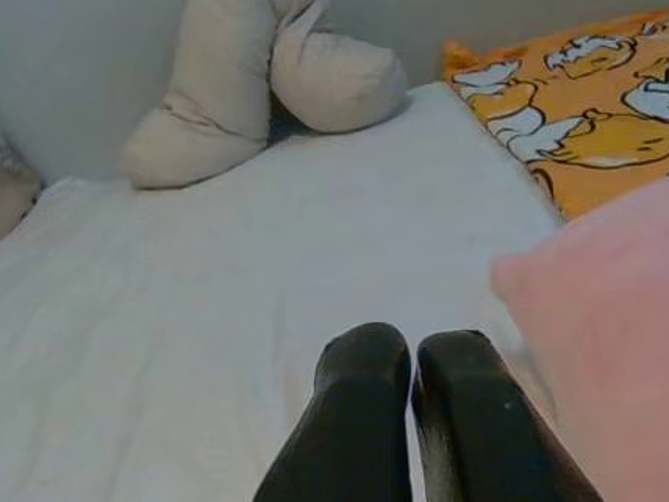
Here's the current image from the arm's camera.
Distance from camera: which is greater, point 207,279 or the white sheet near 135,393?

Point 207,279

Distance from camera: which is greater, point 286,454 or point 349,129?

Point 349,129

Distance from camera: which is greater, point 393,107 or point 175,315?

Point 393,107

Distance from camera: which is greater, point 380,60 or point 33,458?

Point 380,60

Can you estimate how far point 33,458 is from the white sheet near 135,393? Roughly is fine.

Approx. 9 cm

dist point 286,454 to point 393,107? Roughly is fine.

Approx. 94 cm

